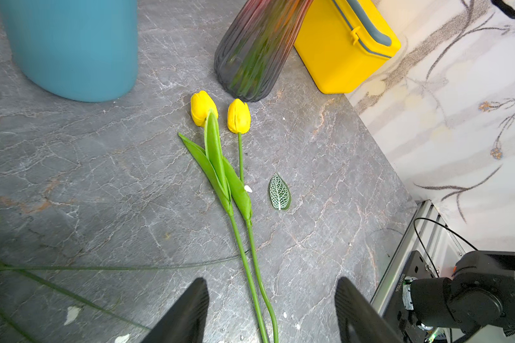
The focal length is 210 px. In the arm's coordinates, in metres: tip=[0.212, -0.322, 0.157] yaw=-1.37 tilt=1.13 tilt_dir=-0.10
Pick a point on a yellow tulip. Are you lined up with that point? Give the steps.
Yellow tulip: at (201, 101)
Going straight down, the gripper lands at: (185, 303)
Error right in the picture ≈ -0.032 m (measured parallel to the ground, though from here the point appears right of the landing spot)
Error up in the picture ≈ 0.203 m
Picture right, in the arm's axes = (cos(yaw), sin(yaw)) = (cos(-1.37), sin(-1.37)) = (0.199, -0.980)
Picture up, in the arm's axes = (-sin(yaw), cos(yaw)) = (0.980, 0.199)
Move = error right × picture right + error up × picture up = -0.032 × (0.199, -0.980) + 0.203 × (0.980, 0.199) = (0.193, 0.072) m
Target = tip + move = (0.212, -0.322) + (0.193, 0.072) = (0.405, -0.250) m
Distance to move = √(0.193² + 0.072²) = 0.206 m
Lined up (within 0.02 m)? 0.206 ≥ 0.02, so no
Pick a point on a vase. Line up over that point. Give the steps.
Vase: at (252, 52)
Going straight down, the gripper lands at: (185, 303)
Error right in the picture ≈ 0.010 m
Error up in the picture ≈ 0.270 m
Picture right, in the arm's axes = (cos(yaw), sin(yaw)) = (cos(-1.37), sin(-1.37)) = (0.199, -0.980)
Picture up, in the arm's axes = (-sin(yaw), cos(yaw)) = (0.980, 0.199)
Move = error right × picture right + error up × picture up = 0.010 × (0.199, -0.980) + 0.270 × (0.980, 0.199) = (0.267, 0.044) m
Target = tip + move = (0.212, -0.322) + (0.267, 0.044) = (0.479, -0.278) m
Distance to move = √(0.267² + 0.044²) = 0.271 m
Already lined up (within 0.02 m)? 0.271 ≥ 0.02, so no
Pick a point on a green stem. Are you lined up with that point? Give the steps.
Green stem: at (237, 235)
Going straight down, the gripper lands at: (185, 303)
Error right in the picture ≈ 0.042 m
Error up in the picture ≈ 0.063 m
Picture right, in the arm's axes = (cos(yaw), sin(yaw)) = (cos(-1.37), sin(-1.37)) = (0.199, -0.980)
Picture up, in the arm's axes = (-sin(yaw), cos(yaw)) = (0.980, 0.199)
Move = error right × picture right + error up × picture up = 0.042 × (0.199, -0.980) + 0.063 × (0.980, 0.199) = (0.070, -0.029) m
Target = tip + move = (0.212, -0.322) + (0.070, -0.029) = (0.282, -0.351) m
Distance to move = √(0.070² + (-0.029)²) = 0.076 m
Lined up (within 0.02 m)? 0.076 ≥ 0.02, so no
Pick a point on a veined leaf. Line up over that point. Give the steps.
Veined leaf: at (279, 194)
Going straight down, the gripper lands at: (185, 303)
Error right in the picture ≈ 0.105 m
Error up in the picture ≈ 0.129 m
Picture right, in the arm's axes = (cos(yaw), sin(yaw)) = (cos(-1.37), sin(-1.37)) = (0.199, -0.980)
Picture up, in the arm's axes = (-sin(yaw), cos(yaw)) = (0.980, 0.199)
Move = error right × picture right + error up × picture up = 0.105 × (0.199, -0.980) + 0.129 × (0.980, 0.199) = (0.147, -0.077) m
Target = tip + move = (0.212, -0.322) + (0.147, -0.077) = (0.359, -0.399) m
Distance to move = √(0.147² + (-0.077)²) = 0.166 m
Already lined up (within 0.02 m)? 0.166 ≥ 0.02, so no
